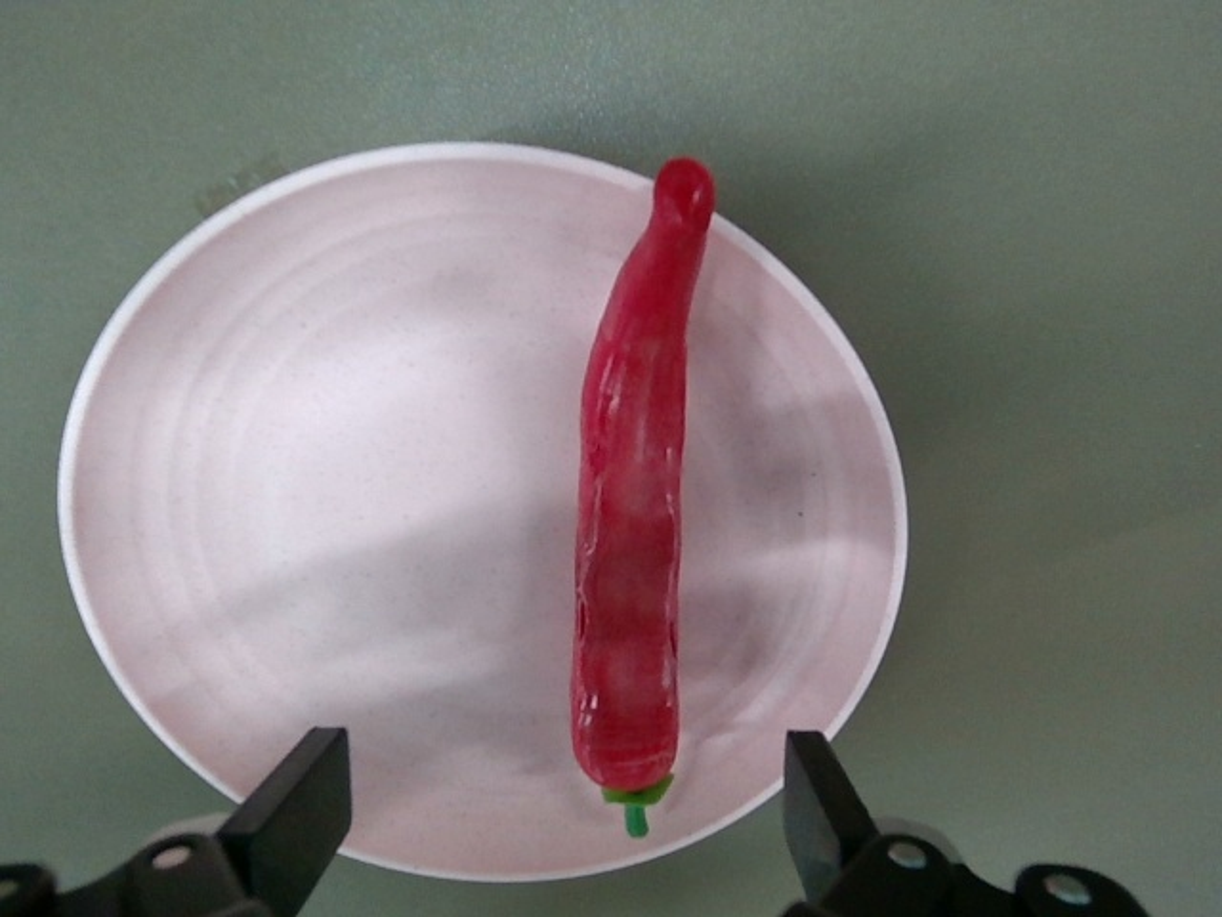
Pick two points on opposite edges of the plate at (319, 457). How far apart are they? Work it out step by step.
True size ≈ 19.2 cm
Edge pixels: (109, 322), (857, 696)
Size in pixels = sqrt((857 - 109)^2 + (696 - 322)^2) = 836 px
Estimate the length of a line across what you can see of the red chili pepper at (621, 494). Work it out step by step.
True size ≈ 2.2 cm
Edge pixels: (579, 492), (678, 498)
Size in pixels = sqrt((678 - 579)^2 + (498 - 492)^2) = 99 px
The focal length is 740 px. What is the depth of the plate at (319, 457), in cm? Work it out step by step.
Distance from the camera = focal length * true size / size in pixels = 740 * 19.2 / 836 = 17.0 cm
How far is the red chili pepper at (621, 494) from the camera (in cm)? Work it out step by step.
Distance from the camera = focal length * true size / size in pixels = 740 * 2.2 / 99 = 16.4 cm
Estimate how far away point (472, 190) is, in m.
0.150
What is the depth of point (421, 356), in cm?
17.9
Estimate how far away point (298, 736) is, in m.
0.210
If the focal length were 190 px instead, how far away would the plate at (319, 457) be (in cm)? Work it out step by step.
Distance from the camera = focal length * true size / size in pixels = 190 * 19.2 / 836 = 4.4 cm
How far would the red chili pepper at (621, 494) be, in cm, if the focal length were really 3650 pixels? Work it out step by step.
Distance from the camera = focal length * true size / size in pixels = 3650 * 2.2 / 99 = 81.1 cm
